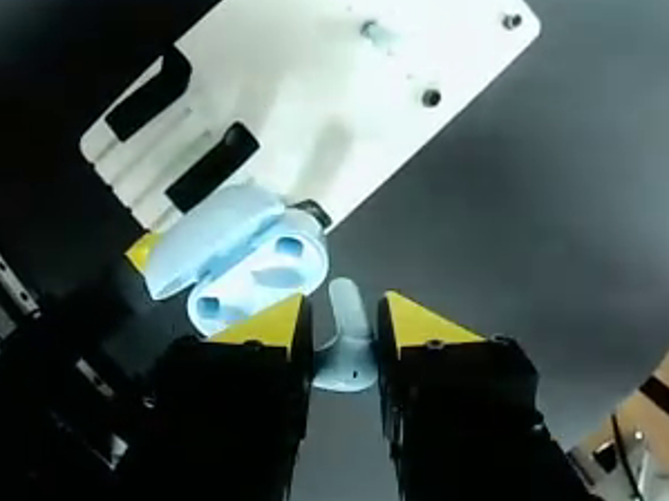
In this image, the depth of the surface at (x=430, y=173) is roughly 31 centimeters.
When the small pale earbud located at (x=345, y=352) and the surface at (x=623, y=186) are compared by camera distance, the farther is the surface at (x=623, y=186).
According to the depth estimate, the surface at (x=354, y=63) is 28 centimeters from the camera.
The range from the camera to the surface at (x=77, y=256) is 31 centimeters.
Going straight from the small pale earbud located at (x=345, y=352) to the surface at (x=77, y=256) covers 28 centimeters.
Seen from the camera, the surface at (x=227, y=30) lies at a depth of 27 centimeters.
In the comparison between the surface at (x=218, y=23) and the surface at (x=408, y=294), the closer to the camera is the surface at (x=218, y=23).
